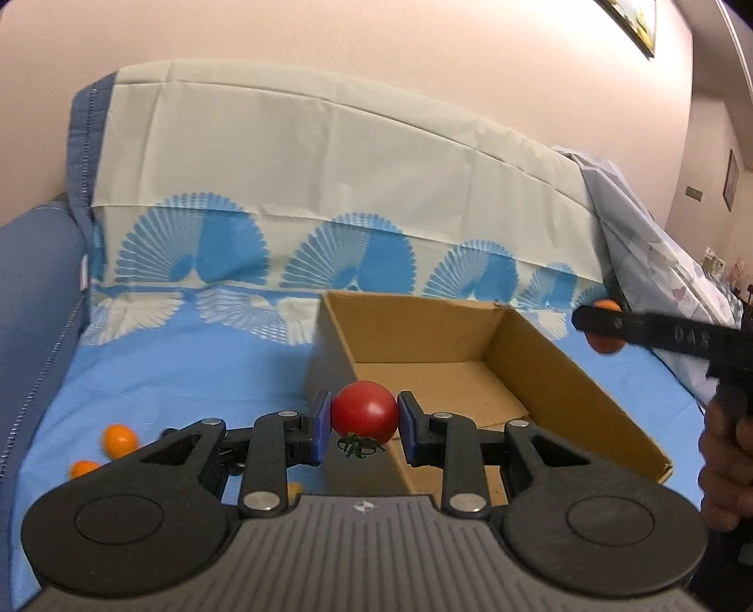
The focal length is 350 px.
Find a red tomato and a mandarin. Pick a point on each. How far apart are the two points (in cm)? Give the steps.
Red tomato: at (364, 412), depth: about 13.5 cm
Mandarin: at (610, 346), depth: about 18.1 cm
Difference across the image: about 15.5 cm
Depth difference = 18.1 - 13.5 = 4.6 cm
Total distance = sqrt(difference across the image^2 + depth difference^2) = sqrt(15.5^2 + 4.6^2) = 16.2 cm
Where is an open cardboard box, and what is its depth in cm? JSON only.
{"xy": [560, 377], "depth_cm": 39.6}
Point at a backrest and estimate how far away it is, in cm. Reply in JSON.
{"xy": [330, 165], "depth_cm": 57.8}
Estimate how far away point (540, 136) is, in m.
0.887
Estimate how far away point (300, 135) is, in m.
0.541
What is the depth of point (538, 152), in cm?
75.4
